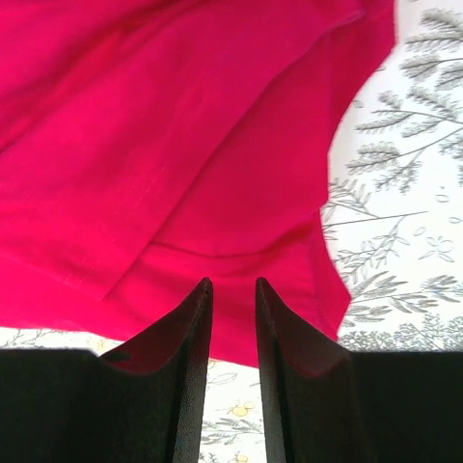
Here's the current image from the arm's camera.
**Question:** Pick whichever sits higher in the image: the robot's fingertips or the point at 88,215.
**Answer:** the point at 88,215

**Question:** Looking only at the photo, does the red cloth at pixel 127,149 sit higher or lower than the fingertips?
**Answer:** higher

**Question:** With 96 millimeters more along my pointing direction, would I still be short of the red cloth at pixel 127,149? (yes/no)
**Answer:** no

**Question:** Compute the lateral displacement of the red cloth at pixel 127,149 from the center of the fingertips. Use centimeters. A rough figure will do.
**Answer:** 5 centimeters to the left

